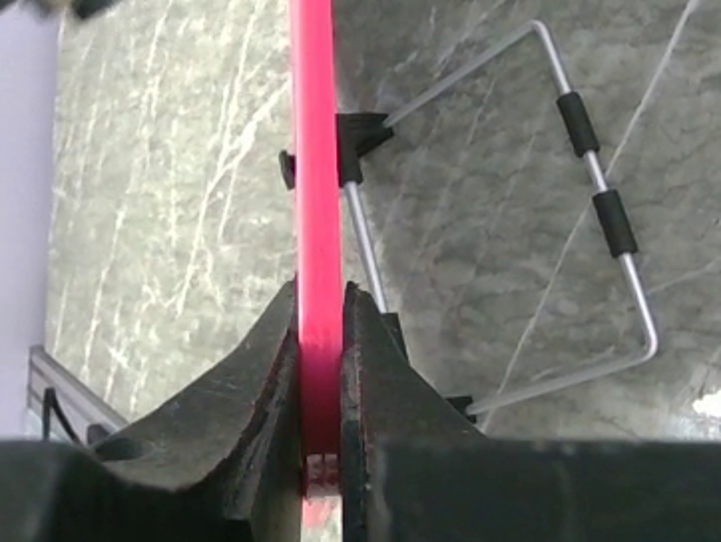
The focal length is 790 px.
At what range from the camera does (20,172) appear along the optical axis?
830 mm

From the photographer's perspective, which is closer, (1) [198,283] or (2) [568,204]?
(2) [568,204]

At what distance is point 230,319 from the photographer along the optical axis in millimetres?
553

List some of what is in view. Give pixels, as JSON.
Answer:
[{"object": "wire stand", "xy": [618, 224]}]

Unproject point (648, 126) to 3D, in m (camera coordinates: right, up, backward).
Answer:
(0.112, 0.056, -0.302)

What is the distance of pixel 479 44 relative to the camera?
1.194 ft

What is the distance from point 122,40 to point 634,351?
539 millimetres

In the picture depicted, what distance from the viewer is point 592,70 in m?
0.32

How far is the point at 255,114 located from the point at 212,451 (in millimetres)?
461

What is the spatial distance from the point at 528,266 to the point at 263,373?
0.27m

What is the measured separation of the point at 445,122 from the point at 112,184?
41.6cm

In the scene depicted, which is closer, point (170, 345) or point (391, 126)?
point (391, 126)

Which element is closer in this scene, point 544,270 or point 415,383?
point 415,383

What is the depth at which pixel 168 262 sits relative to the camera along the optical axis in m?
0.62

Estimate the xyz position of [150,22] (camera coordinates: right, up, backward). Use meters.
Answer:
(-0.174, 0.205, -0.633)

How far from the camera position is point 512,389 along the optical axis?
0.36 m

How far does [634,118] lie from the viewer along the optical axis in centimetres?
30.6

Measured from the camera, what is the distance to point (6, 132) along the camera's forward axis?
0.81 metres
